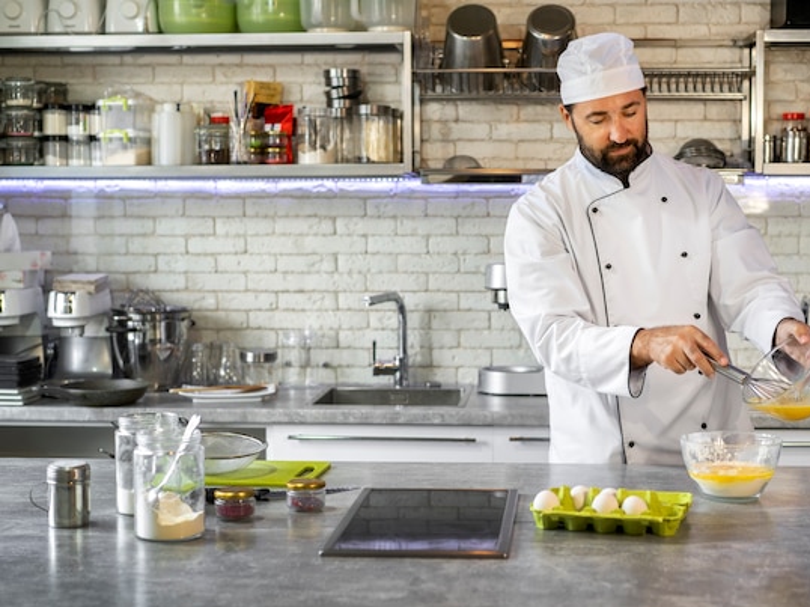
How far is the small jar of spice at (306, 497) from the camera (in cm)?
281.4
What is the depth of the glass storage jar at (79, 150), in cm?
539.8
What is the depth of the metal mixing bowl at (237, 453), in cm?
309.2
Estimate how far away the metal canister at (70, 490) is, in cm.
267.8
